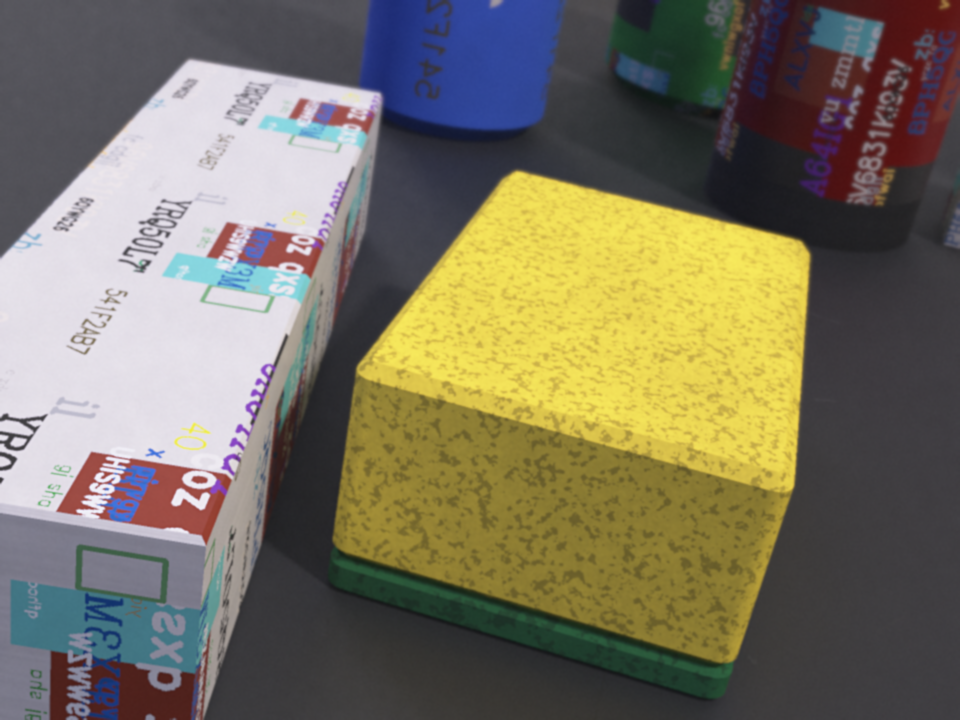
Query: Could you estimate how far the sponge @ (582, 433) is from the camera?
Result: 18.2 cm
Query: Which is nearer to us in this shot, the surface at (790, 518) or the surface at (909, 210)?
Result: the surface at (790, 518)
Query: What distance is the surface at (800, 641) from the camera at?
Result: 21.3 cm
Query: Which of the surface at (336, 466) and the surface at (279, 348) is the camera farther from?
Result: the surface at (336, 466)
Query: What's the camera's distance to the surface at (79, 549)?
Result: 15.2 cm
